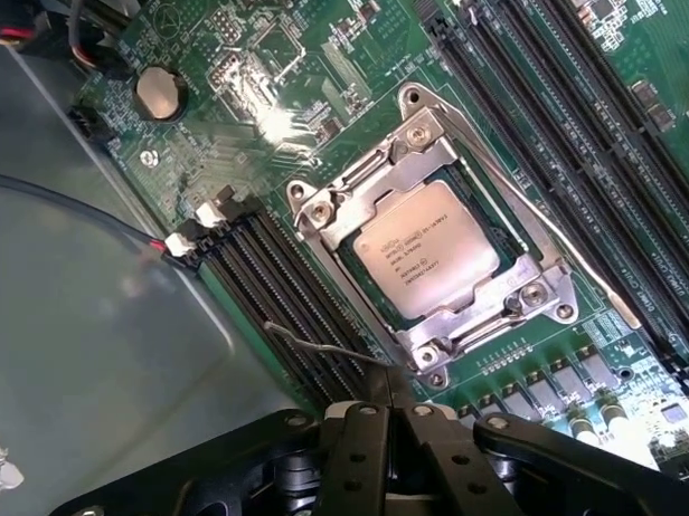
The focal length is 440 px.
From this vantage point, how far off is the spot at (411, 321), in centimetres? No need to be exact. 17 centimetres
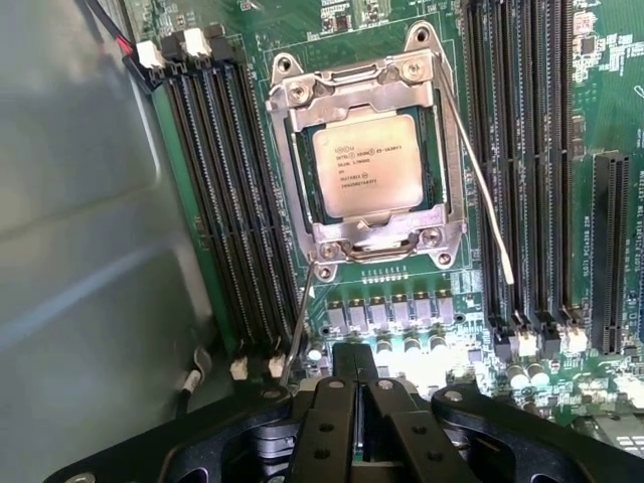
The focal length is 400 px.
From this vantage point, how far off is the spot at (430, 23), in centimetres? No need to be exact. 15 centimetres
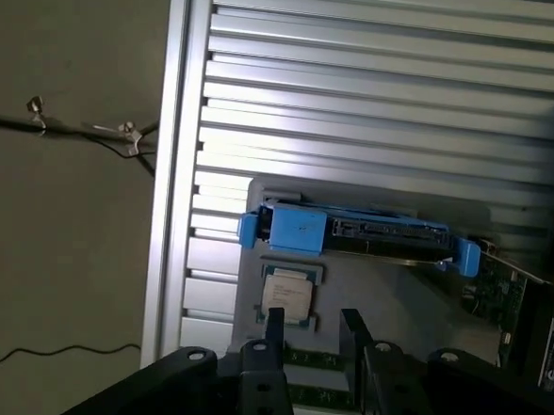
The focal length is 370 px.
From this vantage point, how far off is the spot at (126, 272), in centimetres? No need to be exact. 119 centimetres
